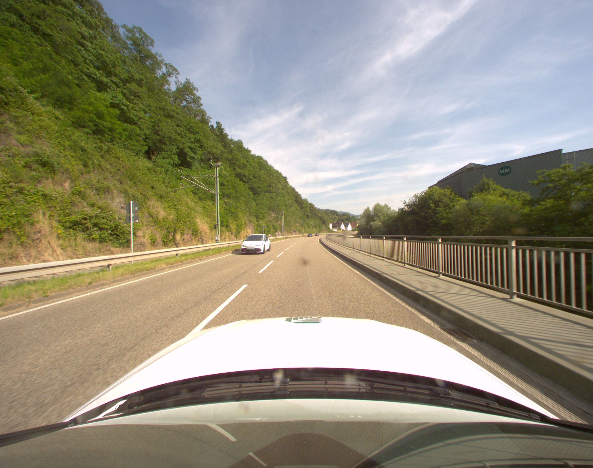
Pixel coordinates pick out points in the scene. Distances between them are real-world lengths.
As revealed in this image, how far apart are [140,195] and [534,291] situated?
99.0 feet

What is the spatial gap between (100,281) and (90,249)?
12.9 m

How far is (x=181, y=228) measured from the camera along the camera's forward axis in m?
28.5

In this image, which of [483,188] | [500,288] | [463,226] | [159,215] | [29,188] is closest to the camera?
[500,288]

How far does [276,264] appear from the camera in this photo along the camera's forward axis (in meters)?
11.3

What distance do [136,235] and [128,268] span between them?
52.7 ft

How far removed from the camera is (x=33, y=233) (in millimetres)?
12643

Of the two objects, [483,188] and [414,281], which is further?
[483,188]

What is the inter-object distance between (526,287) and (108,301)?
871cm

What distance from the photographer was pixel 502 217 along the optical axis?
2856 cm

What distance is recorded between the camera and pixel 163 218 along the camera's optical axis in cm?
2586

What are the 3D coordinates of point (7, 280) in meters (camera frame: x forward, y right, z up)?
(4.95, -6.55, -1.04)

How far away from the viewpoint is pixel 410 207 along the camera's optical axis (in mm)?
62417

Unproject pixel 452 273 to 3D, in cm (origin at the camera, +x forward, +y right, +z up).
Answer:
(610, 418, -111)

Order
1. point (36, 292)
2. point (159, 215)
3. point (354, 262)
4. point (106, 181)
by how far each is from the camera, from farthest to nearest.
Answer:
point (159, 215)
point (106, 181)
point (354, 262)
point (36, 292)

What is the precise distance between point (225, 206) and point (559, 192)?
5108 cm

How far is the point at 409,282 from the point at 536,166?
54.9m

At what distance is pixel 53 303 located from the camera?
499 cm

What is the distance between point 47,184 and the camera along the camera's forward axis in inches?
563

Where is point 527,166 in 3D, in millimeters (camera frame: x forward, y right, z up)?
(41664, 42678, 12247)

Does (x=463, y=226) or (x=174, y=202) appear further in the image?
(x=463, y=226)

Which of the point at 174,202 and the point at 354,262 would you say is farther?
the point at 174,202

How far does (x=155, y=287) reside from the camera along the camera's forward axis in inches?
254
